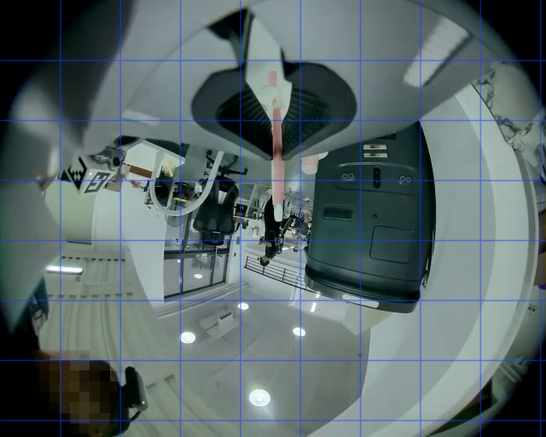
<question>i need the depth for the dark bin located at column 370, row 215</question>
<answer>Around 42.1 cm.</answer>
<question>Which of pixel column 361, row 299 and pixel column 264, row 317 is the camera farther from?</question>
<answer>pixel column 264, row 317</answer>
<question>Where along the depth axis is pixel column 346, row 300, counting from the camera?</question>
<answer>37.4 cm.</answer>
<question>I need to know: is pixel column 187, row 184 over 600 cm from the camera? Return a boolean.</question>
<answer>false</answer>
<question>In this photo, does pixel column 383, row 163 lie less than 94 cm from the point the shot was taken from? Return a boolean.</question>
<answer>true</answer>
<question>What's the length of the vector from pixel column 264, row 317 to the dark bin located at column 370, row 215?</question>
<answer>I get 633.2 cm.</answer>
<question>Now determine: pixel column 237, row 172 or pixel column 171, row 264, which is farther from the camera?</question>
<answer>Pixel column 171, row 264.</answer>
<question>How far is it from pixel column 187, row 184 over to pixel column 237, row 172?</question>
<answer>I get 278.7 cm.</answer>
